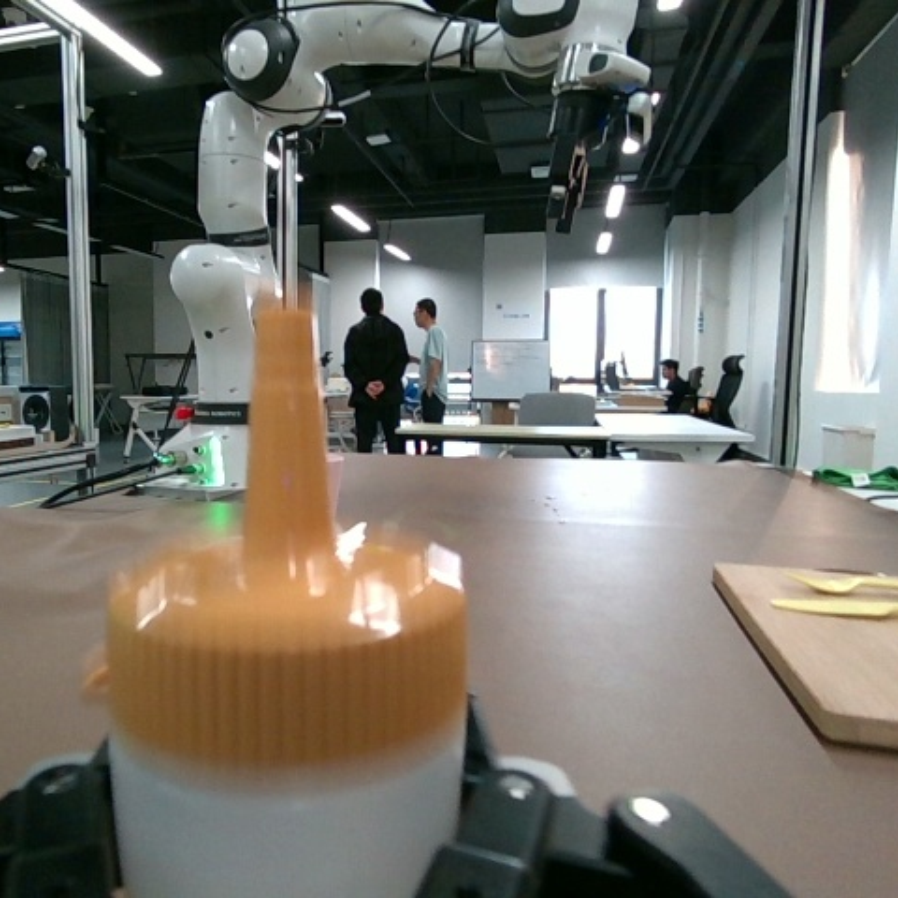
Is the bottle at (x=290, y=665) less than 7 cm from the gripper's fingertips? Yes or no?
no

